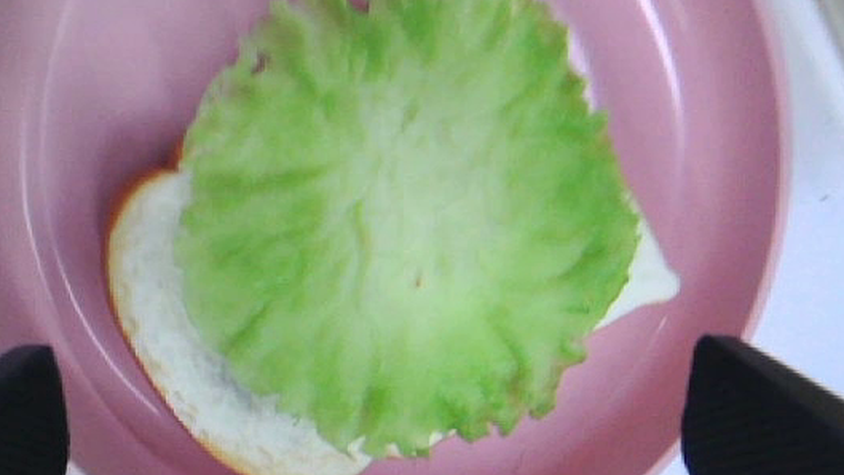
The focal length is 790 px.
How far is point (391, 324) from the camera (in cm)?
20.0
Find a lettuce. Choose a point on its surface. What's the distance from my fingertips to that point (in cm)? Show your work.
Where the fingertips would meet: at (374, 396), depth ≈ 12.1 cm
Lettuce: at (407, 236), depth ≈ 19.8 cm
Ahead = object depth − fingertip depth = 19.8 − 12.1 = 7.7 cm
Right of the fingertips ≈ 0.8 cm
Down from the fingertips ≈ -2.0 cm
Straight-line distance = √(ahead² + right² + down²) = √(7.7² + 0.8² + (-2.0)²) = 8.0 cm
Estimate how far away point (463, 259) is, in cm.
20.2
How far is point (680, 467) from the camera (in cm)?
25.2
